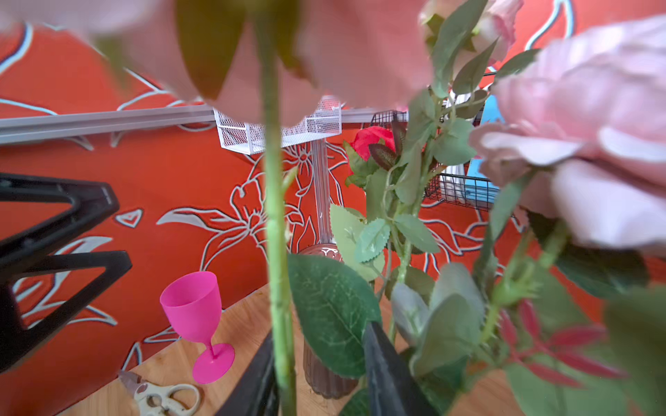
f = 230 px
Operator: Which way could the brown vase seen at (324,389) slide in the image and risk hitting the pink goblet, left or right?
Robot: left
Operator: If this photo were converted to a disparity image with closer points shown lighter, which would be lighter, the pink bloom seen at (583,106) or the pink goblet?
Robot: the pink bloom
Operator: Which statement about distance from the camera is false: the brown vase is nearer or the pink bloom is nearer?
Robot: the brown vase is nearer
Operator: If you trim the photo inward from its right edge, which gets cut off first, the brown vase or the pink goblet?
Robot: the brown vase
Operator: Should the gripper head right in the camera's view if it wants to get sideways closer to the pink bloom?
Robot: yes
Operator: In a left-right mirrored copy of this photo, which side shows the pink bloom, left or right?
Robot: left
